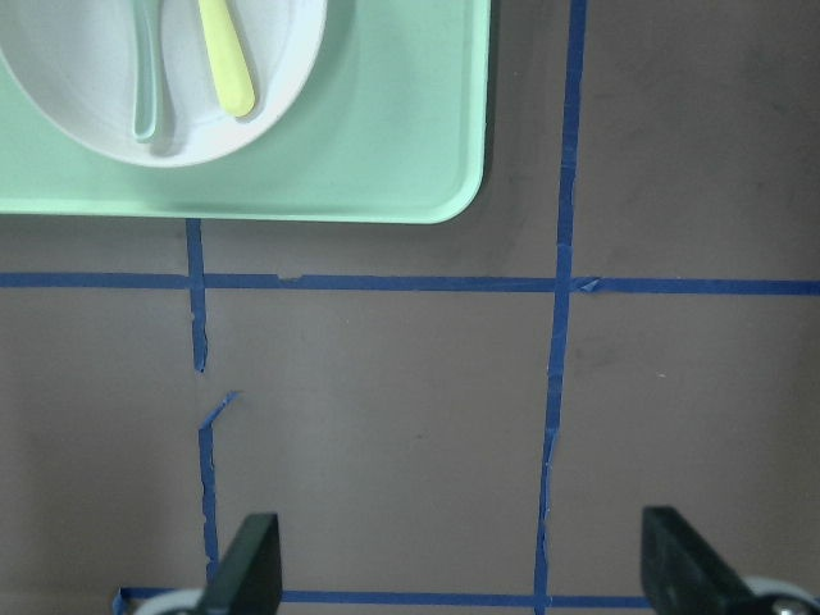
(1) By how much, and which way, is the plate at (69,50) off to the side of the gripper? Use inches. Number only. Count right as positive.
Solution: -8.7
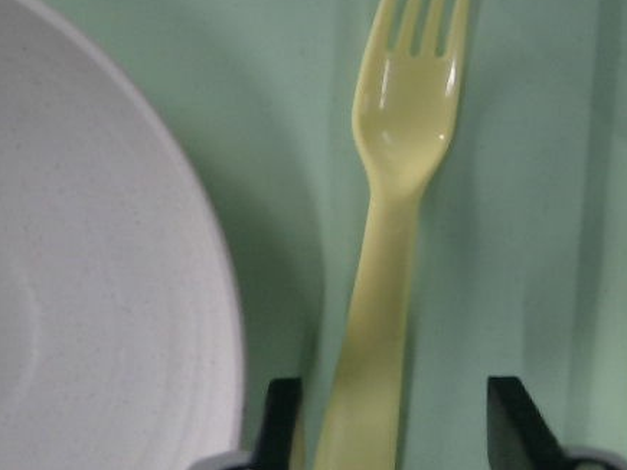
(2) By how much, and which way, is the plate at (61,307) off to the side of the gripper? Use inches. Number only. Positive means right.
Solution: -3.4
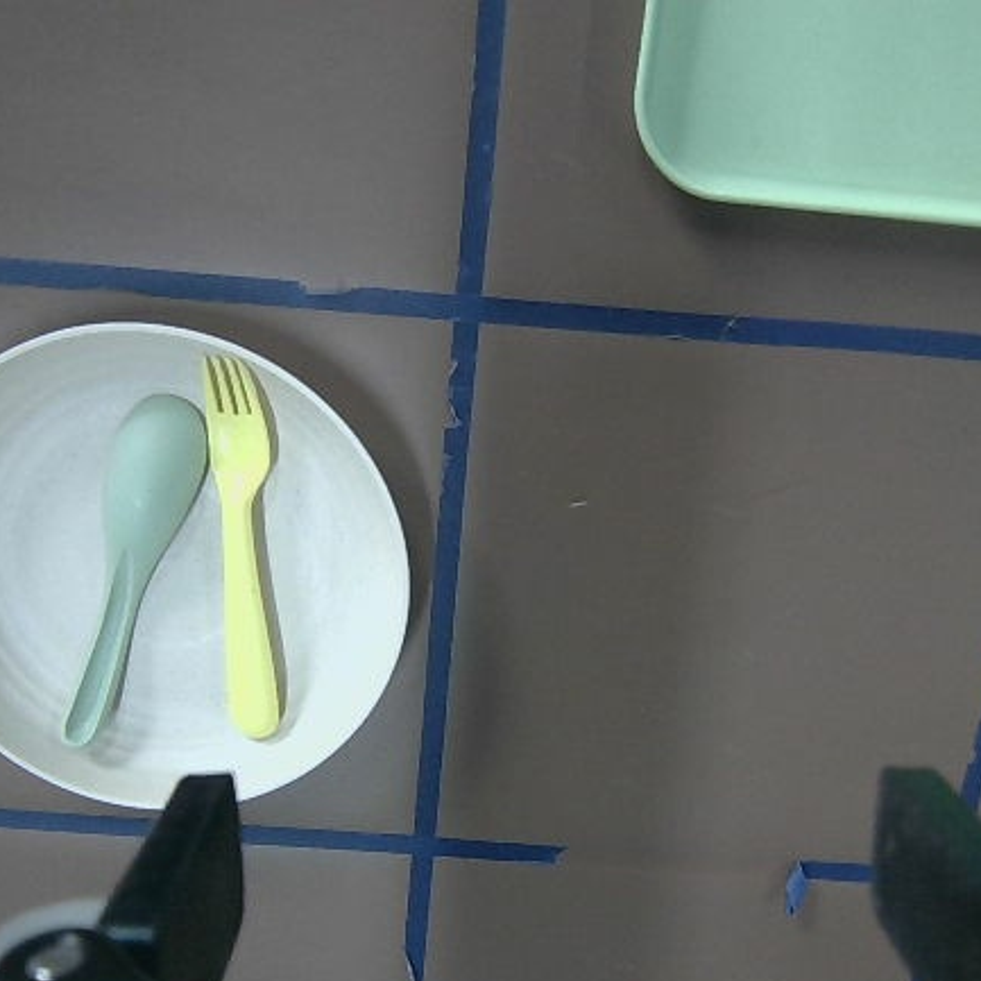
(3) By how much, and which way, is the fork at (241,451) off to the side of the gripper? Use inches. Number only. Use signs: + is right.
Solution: -4.3
